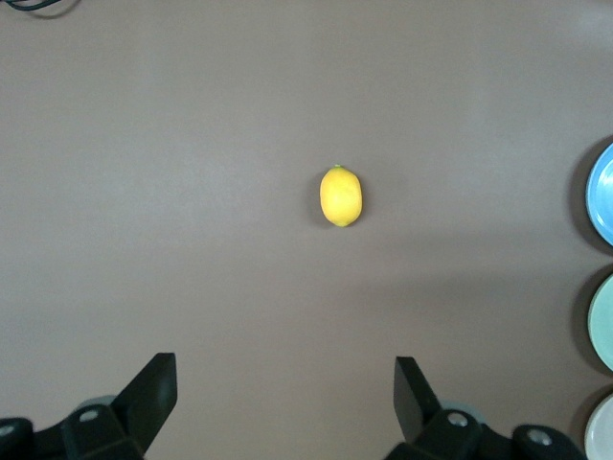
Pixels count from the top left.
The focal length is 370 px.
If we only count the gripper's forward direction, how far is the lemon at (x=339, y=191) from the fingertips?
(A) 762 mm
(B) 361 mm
(B) 361 mm
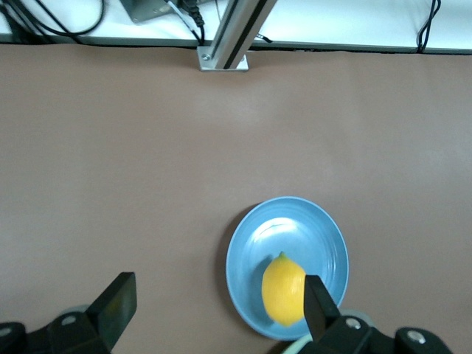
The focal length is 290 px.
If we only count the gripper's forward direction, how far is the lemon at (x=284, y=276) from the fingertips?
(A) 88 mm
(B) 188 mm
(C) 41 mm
(B) 188 mm
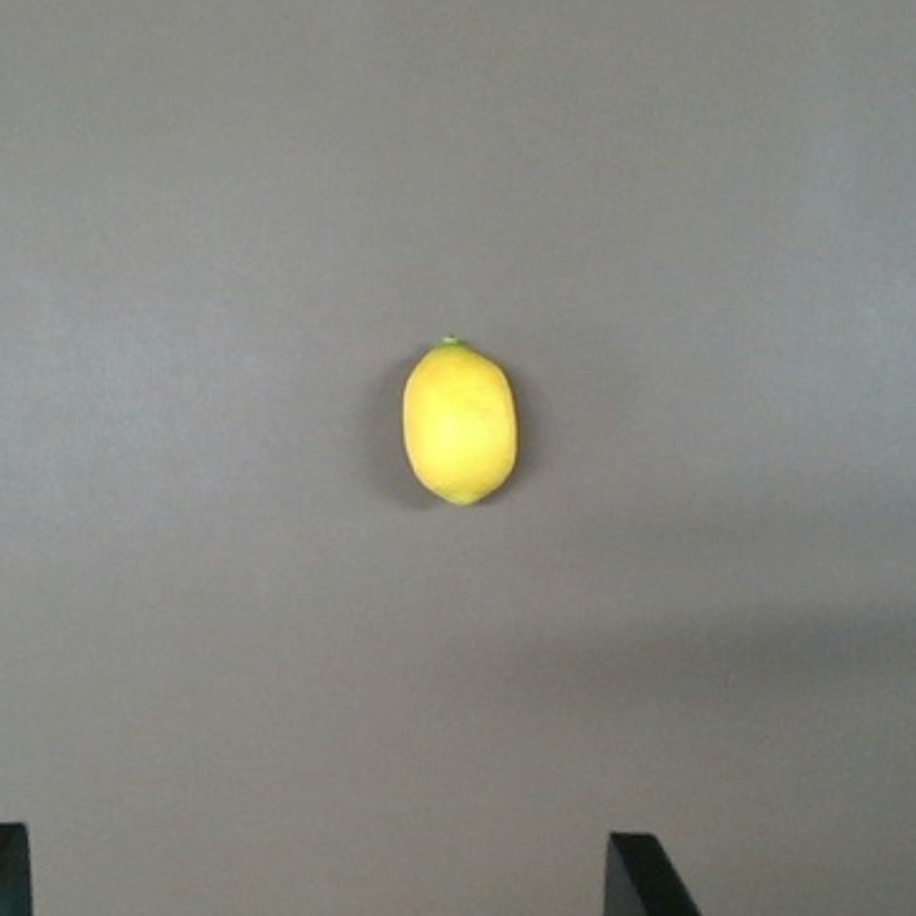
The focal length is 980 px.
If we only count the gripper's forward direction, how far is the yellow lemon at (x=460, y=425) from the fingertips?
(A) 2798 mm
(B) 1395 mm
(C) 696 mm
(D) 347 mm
(D) 347 mm
